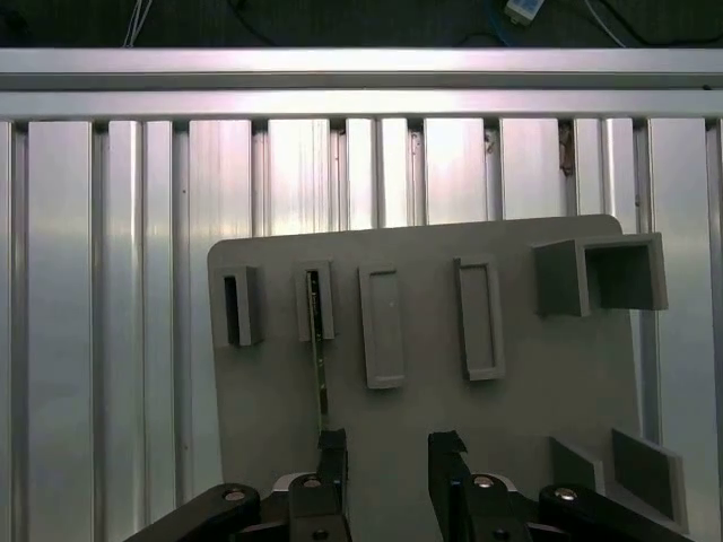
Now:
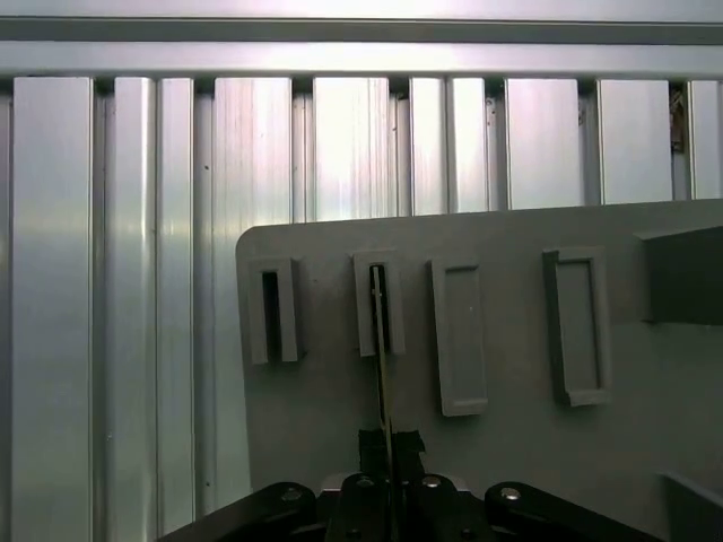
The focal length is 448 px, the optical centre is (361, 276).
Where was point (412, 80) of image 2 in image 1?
[348, 120]
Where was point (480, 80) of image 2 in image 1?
[404, 120]
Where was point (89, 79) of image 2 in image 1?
[88, 122]
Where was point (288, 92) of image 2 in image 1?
[248, 130]
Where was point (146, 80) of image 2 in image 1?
[134, 123]
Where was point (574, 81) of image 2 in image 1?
[480, 120]
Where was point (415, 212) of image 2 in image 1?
[350, 226]
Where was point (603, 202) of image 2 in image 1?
[504, 217]
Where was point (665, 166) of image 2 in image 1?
[555, 187]
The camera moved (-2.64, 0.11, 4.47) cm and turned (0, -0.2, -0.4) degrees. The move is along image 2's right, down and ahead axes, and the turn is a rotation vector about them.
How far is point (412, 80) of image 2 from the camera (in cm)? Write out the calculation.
Match in image 1: (348, 120)
Lens distortion: small
Corrected for the turn = (348, 120) rotated by (0, 0.2, 0.4) degrees = (351, 120)
Parallax in x = 351 - 412 = -61 px
Pixels from centre = 351 - 361 = -10 px
Depth = (focal length × move right - pixels from centre × move ahead) / parallax = (448 × (-2.64) - (-10) × 4.47) / (-61) = (-1182.72 - (-44.7)) / (-61) = -1138.02 / (-61) = 18.7 cm
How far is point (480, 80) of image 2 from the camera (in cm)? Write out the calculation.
Match in image 1: (404, 120)
Lens distortion: small
Corrected for the turn = (404, 120) rotated by (0, 0.2, 0.4) degrees = (407, 120)
Parallax in x = 407 - 480 = -73 px
Pixels from centre = 407 - 361 = 46 px
Depth = (focal length × move right - pixels from centre × move ahead) / parallax = (448 × (-2.64) - 46 × 4.47) / (-73) = (-1182.72 - 205.62) / (-73) = -1388.34 / (-73) = 19.0 cm
